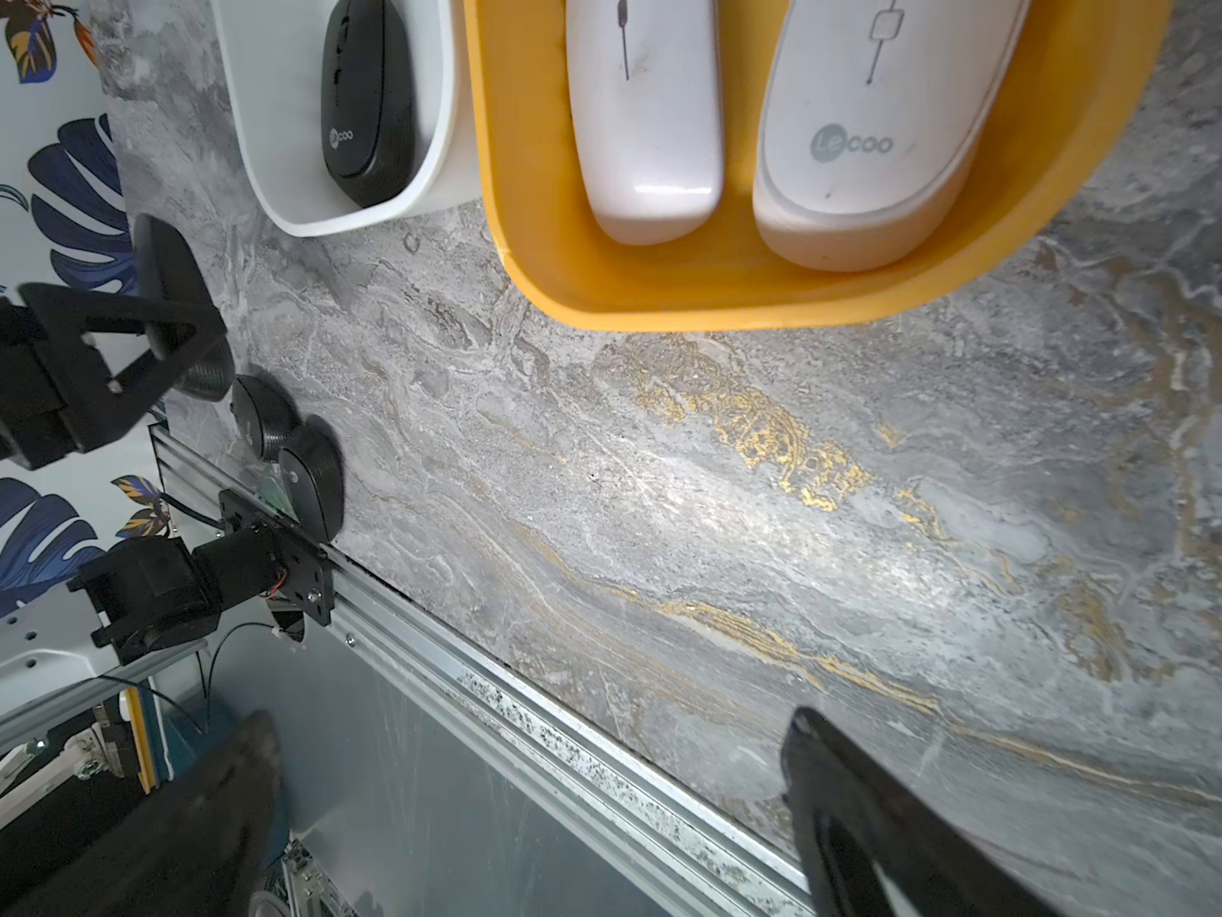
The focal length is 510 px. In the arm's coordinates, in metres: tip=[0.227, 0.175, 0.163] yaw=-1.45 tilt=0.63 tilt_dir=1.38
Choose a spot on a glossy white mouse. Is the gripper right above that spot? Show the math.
Glossy white mouse: at (638, 46)
Spot straight below the gripper: (755, 486)
Error right in the picture ≈ -0.046 m
Error up in the picture ≈ 0.149 m
Picture right, in the arm's axes = (cos(yaw), sin(yaw)) = (cos(-1.45), sin(-1.45)) = (0.121, -0.993)
Picture up, in the arm's axes = (-sin(yaw), cos(yaw)) = (0.993, 0.121)
Move = error right * picture right + error up * picture up = -0.046 * (0.121, -0.993) + 0.149 * (0.993, 0.121) = (0.142, 0.064) m
Target = tip + move = (0.227, 0.175) + (0.142, 0.064) = (0.369, 0.239) m
Length of the move = sqrt(0.142^2 + 0.064^2) = 0.156 m
Lined up (within 0.02 m)? 0.156 >= 0.02, so no
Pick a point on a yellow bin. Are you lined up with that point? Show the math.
Yellow bin: at (1107, 59)
Spot straight below the gripper: (755, 486)
Error right in the picture ≈ 0.065 m
Error up in the picture ≈ 0.113 m
Picture right, in the arm's axes = (cos(yaw), sin(yaw)) = (cos(-1.45), sin(-1.45)) = (0.121, -0.993)
Picture up, in the arm's axes = (-sin(yaw), cos(yaw)) = (0.993, 0.121)
Move = error right * picture right + error up * picture up = 0.065 * (0.121, -0.993) + 0.113 * (0.993, 0.121) = (0.120, -0.051) m
Target = tip + move = (0.227, 0.175) + (0.120, -0.051) = (0.347, 0.124) m
Length of the move = sqrt(0.120^2 + (-0.051)^2) = 0.130 m
Lined up (within 0.02 m)? 0.130 >= 0.02, so no
